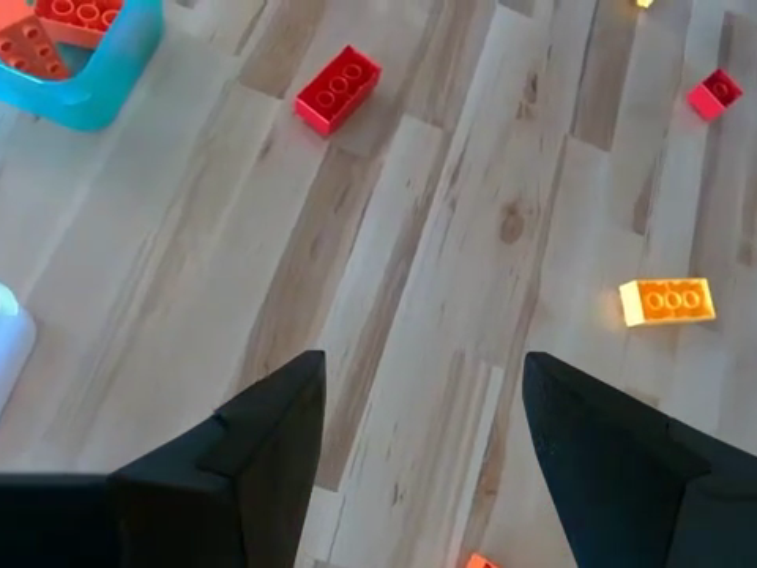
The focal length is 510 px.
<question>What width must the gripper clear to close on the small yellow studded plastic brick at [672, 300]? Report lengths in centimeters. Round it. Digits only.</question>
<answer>3</answer>
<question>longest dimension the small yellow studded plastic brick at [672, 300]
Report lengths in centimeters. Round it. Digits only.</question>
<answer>7</answer>
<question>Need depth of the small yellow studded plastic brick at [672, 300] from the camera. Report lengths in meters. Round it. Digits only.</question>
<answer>0.38</answer>
